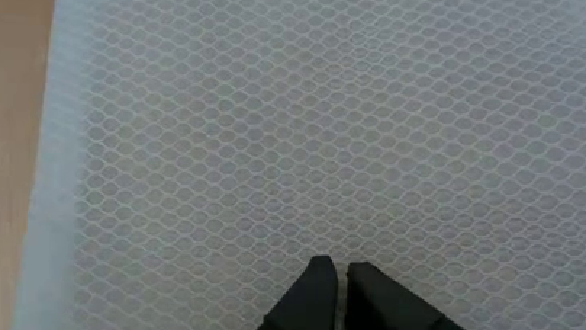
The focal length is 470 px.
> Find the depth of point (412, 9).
The distance between the lens and point (412, 9) is 12.6 cm.
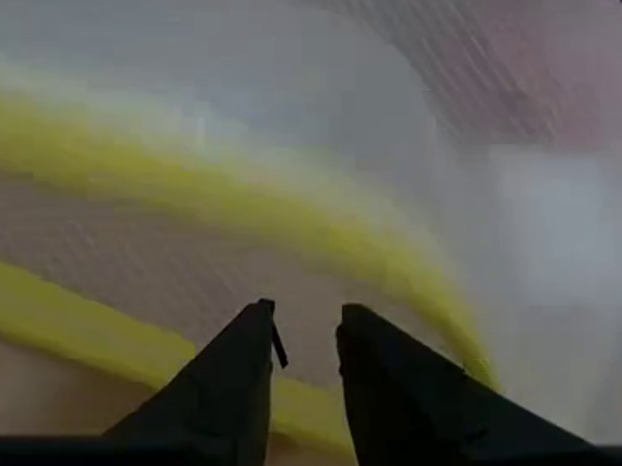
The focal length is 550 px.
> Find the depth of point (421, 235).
The distance between the lens and point (421, 235) is 17.5 cm.
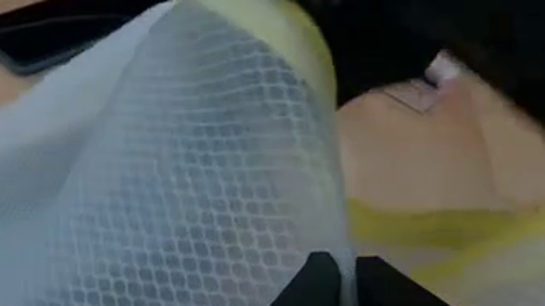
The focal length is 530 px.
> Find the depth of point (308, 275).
The distance between the lens and point (308, 275) is 8.8 cm.
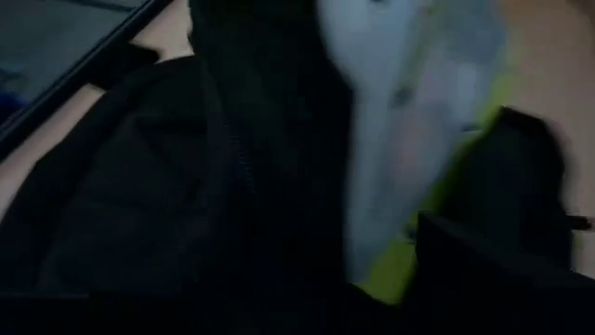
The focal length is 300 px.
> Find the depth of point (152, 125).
The distance between the lens and point (152, 125) is 26.8 cm.
